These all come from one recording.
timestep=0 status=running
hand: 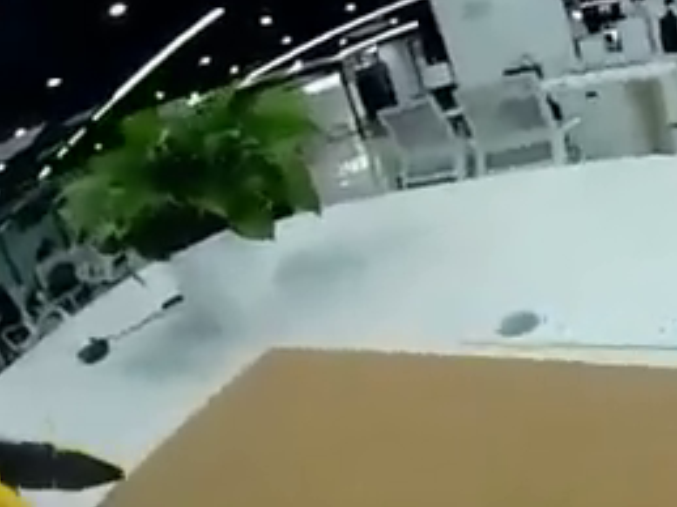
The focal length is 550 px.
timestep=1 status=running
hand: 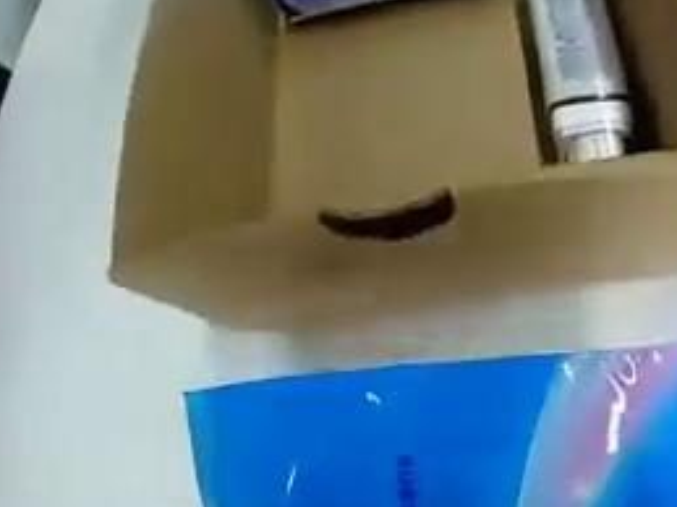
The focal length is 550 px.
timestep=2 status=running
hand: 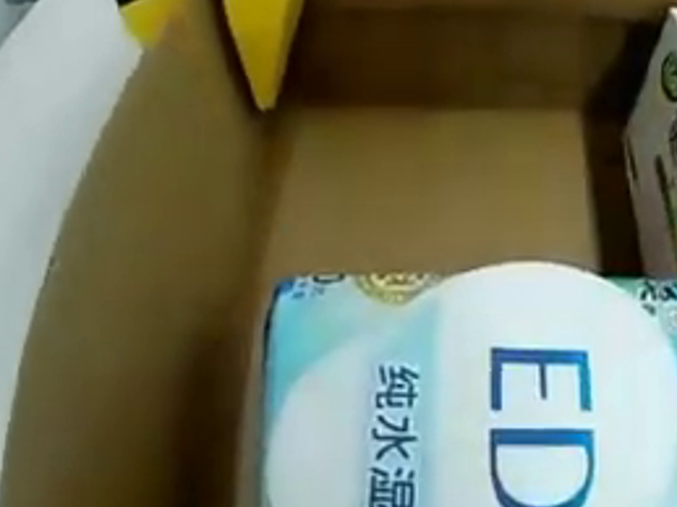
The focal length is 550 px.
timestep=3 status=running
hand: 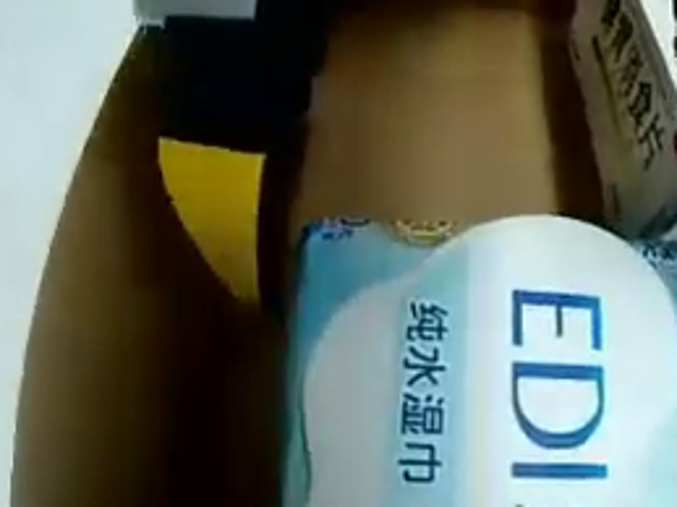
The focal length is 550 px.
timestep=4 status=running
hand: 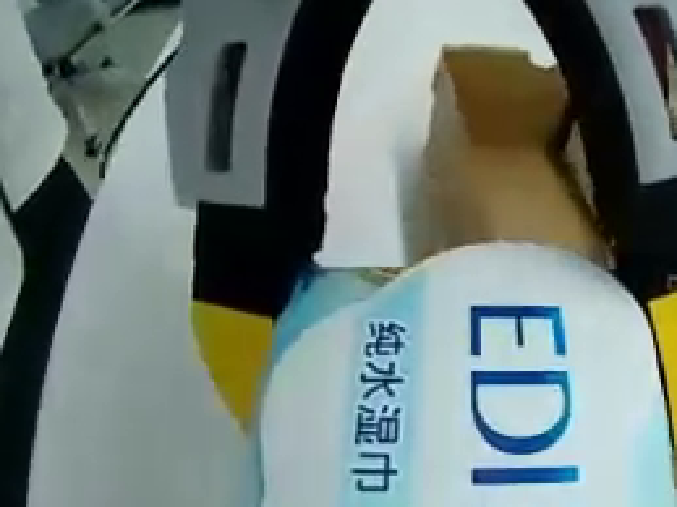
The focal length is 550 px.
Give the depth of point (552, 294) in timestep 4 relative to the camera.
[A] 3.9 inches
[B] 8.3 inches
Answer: [A]
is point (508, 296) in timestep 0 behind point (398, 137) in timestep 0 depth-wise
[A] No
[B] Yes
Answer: [A]
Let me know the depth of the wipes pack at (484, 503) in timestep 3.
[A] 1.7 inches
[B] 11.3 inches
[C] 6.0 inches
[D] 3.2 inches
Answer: [D]
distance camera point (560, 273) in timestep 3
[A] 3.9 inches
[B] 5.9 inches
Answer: [A]
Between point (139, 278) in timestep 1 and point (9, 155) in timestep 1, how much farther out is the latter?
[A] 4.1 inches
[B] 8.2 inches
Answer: [B]
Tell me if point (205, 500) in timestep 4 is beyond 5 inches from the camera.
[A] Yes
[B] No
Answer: [A]
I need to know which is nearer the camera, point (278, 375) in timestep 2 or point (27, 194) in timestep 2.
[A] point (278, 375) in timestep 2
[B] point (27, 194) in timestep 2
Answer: [A]
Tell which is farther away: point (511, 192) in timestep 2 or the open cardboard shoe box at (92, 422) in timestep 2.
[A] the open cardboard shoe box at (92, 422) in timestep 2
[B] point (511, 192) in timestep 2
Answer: [B]
